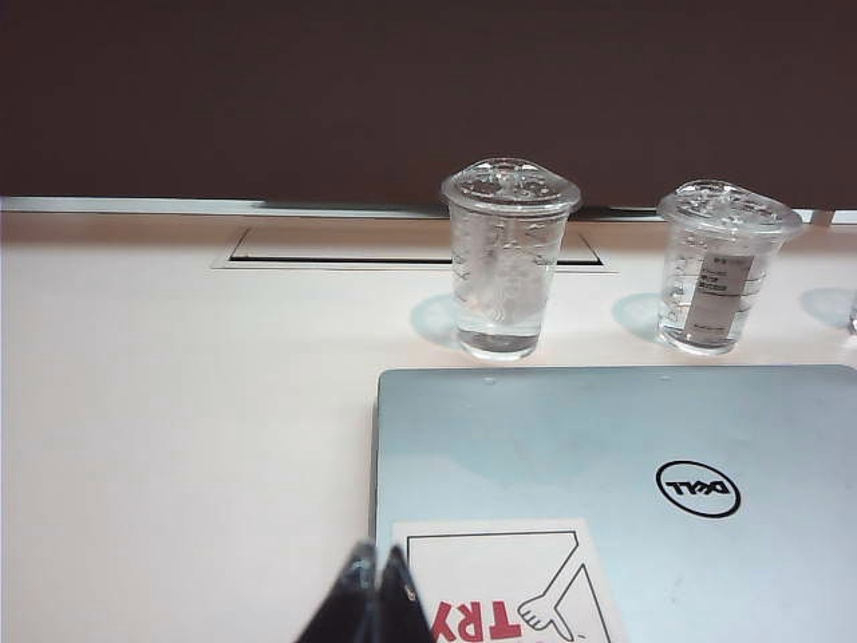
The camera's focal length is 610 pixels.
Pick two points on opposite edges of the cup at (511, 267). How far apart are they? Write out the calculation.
Physical size ≈ 14.8 cm
Edges: (511, 158), (511, 359)
Apparent size = 359 - 158 = 201 px
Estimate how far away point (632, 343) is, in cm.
48.0
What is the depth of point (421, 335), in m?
0.481
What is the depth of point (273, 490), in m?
0.325
